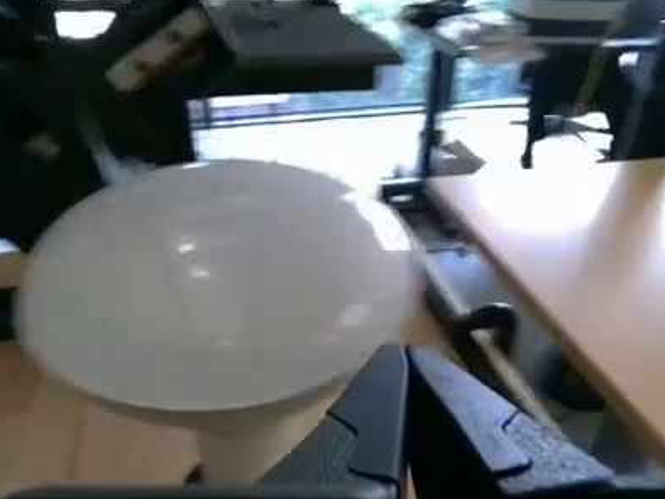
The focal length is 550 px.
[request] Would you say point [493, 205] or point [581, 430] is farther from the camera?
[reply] point [493, 205]
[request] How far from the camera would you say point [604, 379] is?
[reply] roughly 55.3 cm
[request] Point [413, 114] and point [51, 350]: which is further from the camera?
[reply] point [413, 114]
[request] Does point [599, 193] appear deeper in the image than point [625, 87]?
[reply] no
